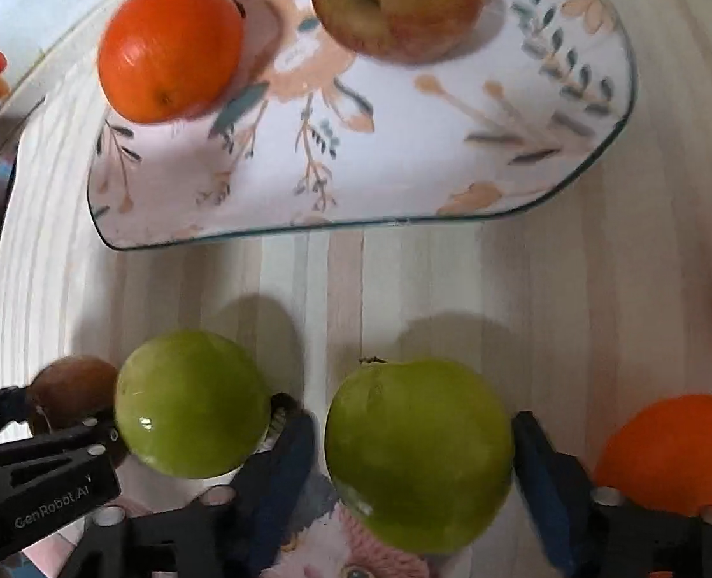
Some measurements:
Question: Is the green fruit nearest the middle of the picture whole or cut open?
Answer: Whole

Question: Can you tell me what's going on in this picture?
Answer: Black robotic grippers are near two green fruits on a striped surface, with orange and reddish fruits around and a floral plate holding some of the fruit.

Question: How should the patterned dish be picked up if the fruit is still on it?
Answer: Keep it level with both hands

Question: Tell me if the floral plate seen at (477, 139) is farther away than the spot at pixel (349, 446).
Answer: yes

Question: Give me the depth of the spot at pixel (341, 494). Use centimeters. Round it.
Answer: approximately 10 centimetres

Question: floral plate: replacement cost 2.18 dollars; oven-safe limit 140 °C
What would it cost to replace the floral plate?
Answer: 2.18 dollars

